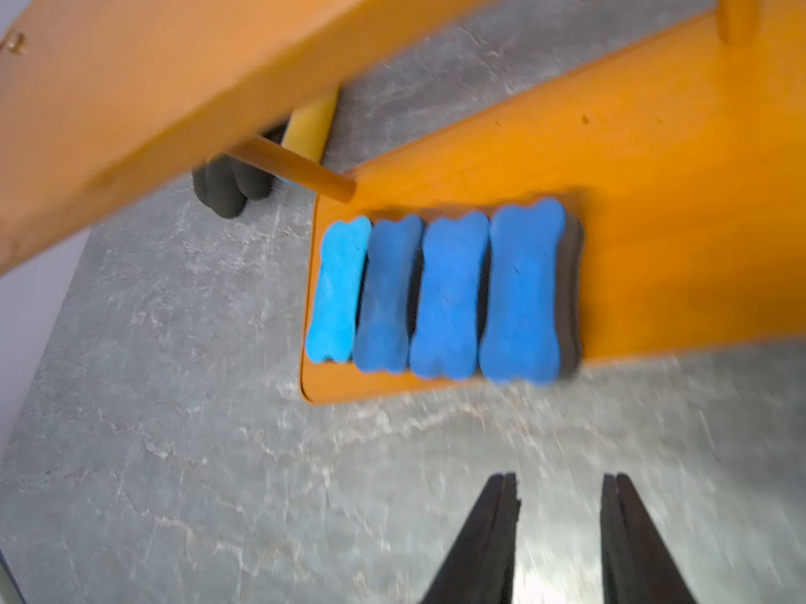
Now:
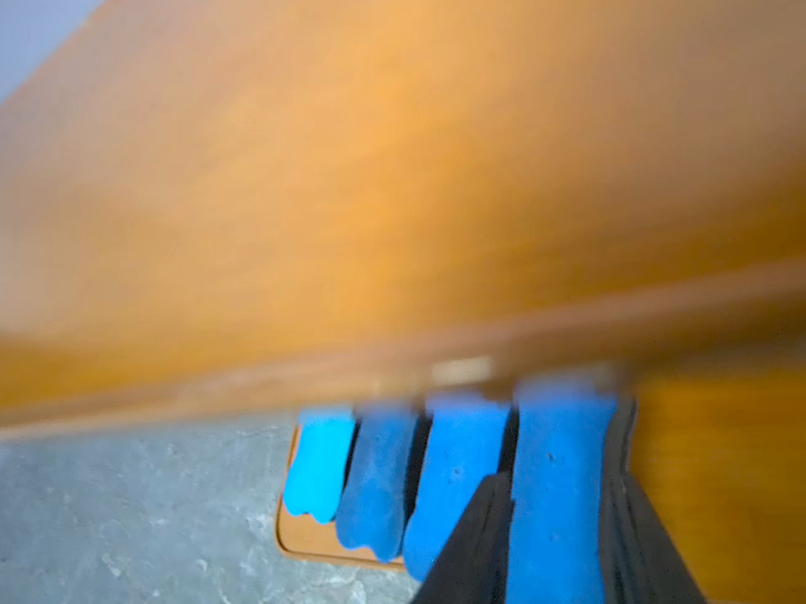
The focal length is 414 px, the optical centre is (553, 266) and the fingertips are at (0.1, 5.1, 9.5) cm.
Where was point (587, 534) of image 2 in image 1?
[546, 313]
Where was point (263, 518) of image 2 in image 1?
[291, 386]
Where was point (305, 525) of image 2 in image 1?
[327, 370]
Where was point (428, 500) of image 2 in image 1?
[425, 322]
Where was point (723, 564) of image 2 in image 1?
[645, 327]
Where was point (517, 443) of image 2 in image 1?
[491, 268]
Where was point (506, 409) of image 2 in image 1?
[482, 246]
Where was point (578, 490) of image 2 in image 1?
[538, 287]
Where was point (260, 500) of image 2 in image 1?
[286, 373]
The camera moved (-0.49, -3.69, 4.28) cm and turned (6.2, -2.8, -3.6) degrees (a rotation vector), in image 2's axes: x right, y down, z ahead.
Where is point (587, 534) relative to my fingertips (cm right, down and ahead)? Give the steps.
Match in image 1: (546, 313)
Lens distortion: small
Without the rotation = (546, 313) rotated by (-6.2, 2.8, 3.6) degrees = (562, 359)
Shift in y = 359 − 534 = -175 px
Pixels from centre = 359 − 266 = 93 px
Depth = (focal length × move down − pixels from centre × move ahead) ÷ shift = (414 × (-3.69) − 93 × 4.28) ÷ (-175) = (-1527.66 − 398.04) ÷ (-175) = -1925.7 ÷ (-175) = 11.0 cm
Right of the camera ≈ 0.9 cm
Down from the camera ≈ 6.6 cm
Offset = (right, down, depth) − fingertips = (0.9, 6.6, 11.0) − (0.1, 5.1, 9.5) = (0.8, 1.5, 1.5) cm
Between the fingers? no
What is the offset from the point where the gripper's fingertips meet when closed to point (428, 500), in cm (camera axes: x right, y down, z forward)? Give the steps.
Match in image 1: (425, 322)
Lens distortion: small
Without the rotation = (425, 322) rotated by (-6.2, 2.8, 3.6) degrees = (440, 360)
Shift in y = 360 − 500 = -140 px
Pixels from centre = 360 − 266 = 94 px
Depth = (focal length × move down − pixels from centre × move ahead) ÷ shift = (414 × (-3.69) − 94 × 4.28) ÷ (-140) = (-1527.66 − 402.32) ÷ (-140) = -1929.98 ÷ (-140) = 13.8 cm
Right of the camera ≈ -4.2 cm
Down from the camera ≈ 7.3 cm
Offset = (right, down, depth) − fingertips = (-4.2, 7.3, 13.8) − (0.1, 5.1, 9.5) = (-4.3, 2.2, 4.3) cm
Between the fingers? no
